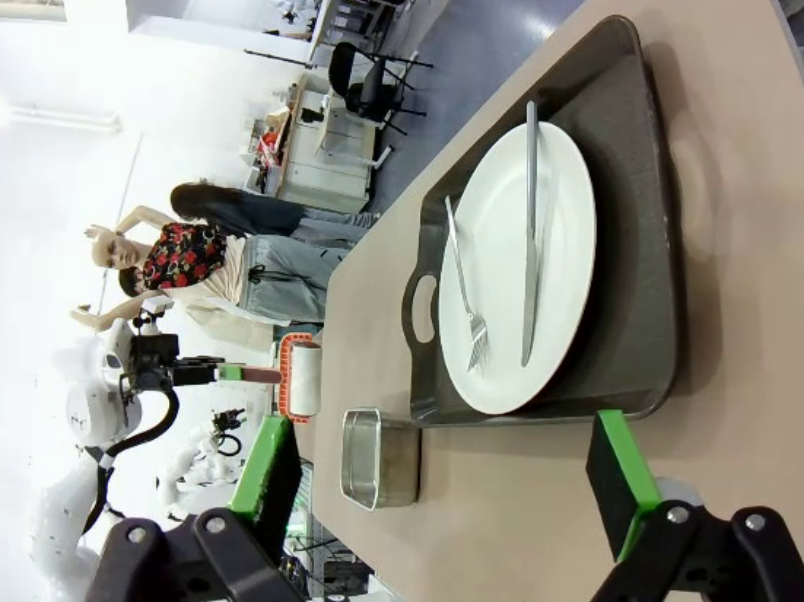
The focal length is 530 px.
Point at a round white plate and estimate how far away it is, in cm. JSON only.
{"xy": [498, 311], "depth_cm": 47.6}
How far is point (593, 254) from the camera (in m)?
0.35
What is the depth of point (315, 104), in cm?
454.6
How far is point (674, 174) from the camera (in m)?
0.32
